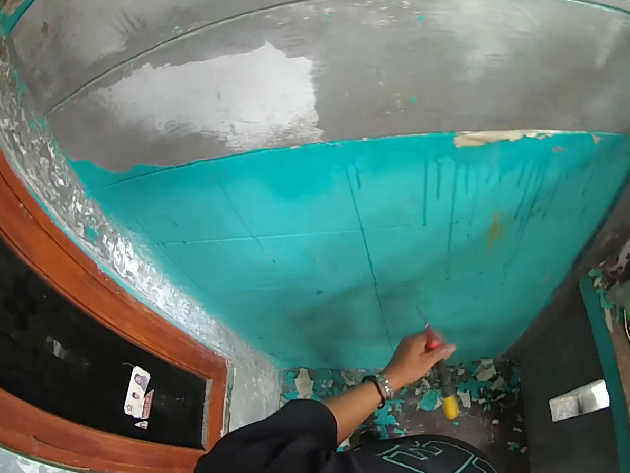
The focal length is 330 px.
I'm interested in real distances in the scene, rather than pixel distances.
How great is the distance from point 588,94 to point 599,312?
0.536 metres

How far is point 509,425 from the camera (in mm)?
1091

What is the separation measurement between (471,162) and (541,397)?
1.068 meters

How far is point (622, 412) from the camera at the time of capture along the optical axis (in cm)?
38.1

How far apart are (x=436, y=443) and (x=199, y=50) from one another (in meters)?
0.600

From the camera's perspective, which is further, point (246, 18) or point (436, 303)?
point (436, 303)

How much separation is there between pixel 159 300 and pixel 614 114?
1.070 metres

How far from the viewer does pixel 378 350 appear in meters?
1.193

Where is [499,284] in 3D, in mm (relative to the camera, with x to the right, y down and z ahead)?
(448, 127, 704)

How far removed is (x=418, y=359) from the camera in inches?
20.71

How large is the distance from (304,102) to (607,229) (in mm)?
647

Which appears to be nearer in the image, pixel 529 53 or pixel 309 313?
pixel 529 53

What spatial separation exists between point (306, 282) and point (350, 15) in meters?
0.612

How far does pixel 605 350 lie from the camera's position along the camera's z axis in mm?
475

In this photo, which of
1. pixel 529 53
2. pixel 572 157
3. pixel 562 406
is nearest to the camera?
pixel 529 53

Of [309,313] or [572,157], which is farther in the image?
[309,313]

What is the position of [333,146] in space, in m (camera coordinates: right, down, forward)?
(0.023, -0.125, 0.443)

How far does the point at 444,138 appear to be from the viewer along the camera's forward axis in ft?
1.320

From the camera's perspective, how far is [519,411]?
1.111 m

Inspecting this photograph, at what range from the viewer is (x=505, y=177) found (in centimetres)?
43.9

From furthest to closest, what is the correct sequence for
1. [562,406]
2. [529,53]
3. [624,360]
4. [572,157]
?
[562,406] → [624,360] → [572,157] → [529,53]

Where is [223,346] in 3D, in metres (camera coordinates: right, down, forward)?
(-0.348, 0.389, 1.105)

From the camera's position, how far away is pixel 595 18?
20.3 cm
